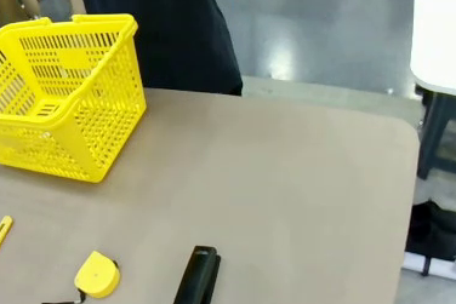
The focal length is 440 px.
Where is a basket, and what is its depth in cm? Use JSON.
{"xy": [3, 98], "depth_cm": 83.4}
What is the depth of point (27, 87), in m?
0.88
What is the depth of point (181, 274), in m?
0.60
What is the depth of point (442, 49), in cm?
74.8
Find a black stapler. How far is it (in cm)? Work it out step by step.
Position in the image: (197, 286)
Edge pixels: (180, 288), (211, 295)
Apparent size = √((211 - 180)² + (295 - 288)²) = 32 px
True size ≈ 4.1 cm
Depth = focal length × true size / apparent size = 440 × 4.1 / 32 = 56.4 cm
